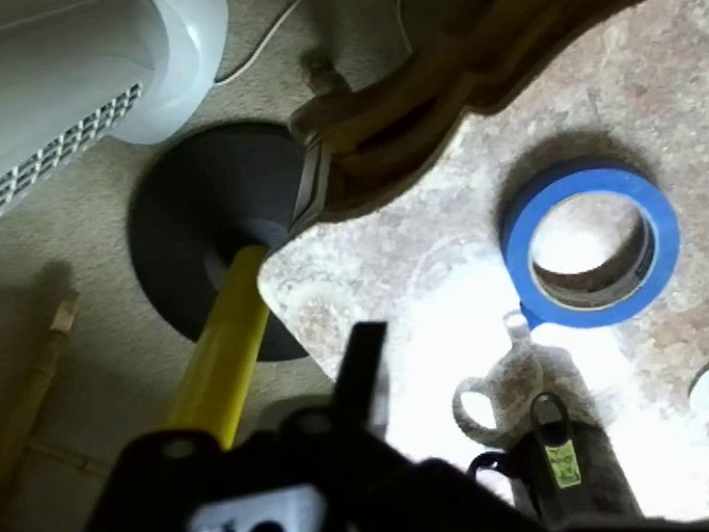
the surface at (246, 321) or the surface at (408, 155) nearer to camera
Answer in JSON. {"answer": "surface at (408, 155)"}
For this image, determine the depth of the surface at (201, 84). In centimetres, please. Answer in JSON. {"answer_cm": 103.9}
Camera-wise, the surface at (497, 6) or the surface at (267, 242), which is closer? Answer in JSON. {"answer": "surface at (497, 6)"}
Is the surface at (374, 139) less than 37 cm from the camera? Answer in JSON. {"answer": false}
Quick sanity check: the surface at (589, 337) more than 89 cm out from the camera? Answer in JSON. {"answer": false}
